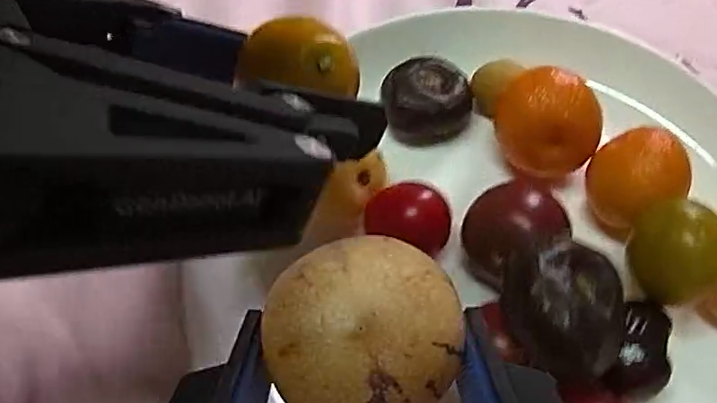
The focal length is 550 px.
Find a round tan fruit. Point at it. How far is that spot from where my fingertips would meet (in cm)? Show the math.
Where the fingertips would meet: at (371, 337), depth ≈ 12.9 cm
Round tan fruit: at (362, 329), depth ≈ 10.1 cm
Ahead = object depth - fingertip depth = 10.1 - 12.9 = -2.8 cm
Right of the fingertips ≈ -0.2 cm
Down from the fingertips ≈ -0.9 cm
Distance = √(ahead² + right² + down²) = √((-2.8)² + (-0.2)² + (-0.9)²) = 2.9 cm
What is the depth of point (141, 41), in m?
0.14
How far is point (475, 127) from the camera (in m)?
0.25
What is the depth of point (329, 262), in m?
0.11
